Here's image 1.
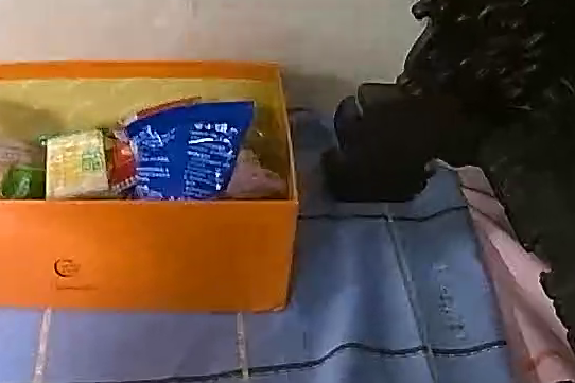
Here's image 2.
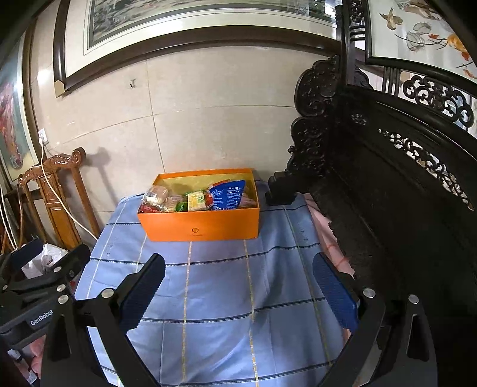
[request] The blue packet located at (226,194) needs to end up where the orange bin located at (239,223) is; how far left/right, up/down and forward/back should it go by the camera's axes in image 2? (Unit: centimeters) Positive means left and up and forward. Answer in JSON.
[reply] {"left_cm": -3.2, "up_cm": -7.4, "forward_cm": 1.7}
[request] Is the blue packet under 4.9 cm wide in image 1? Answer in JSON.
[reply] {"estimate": false}
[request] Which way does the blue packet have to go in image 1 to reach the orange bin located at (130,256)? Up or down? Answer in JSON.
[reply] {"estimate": "down"}
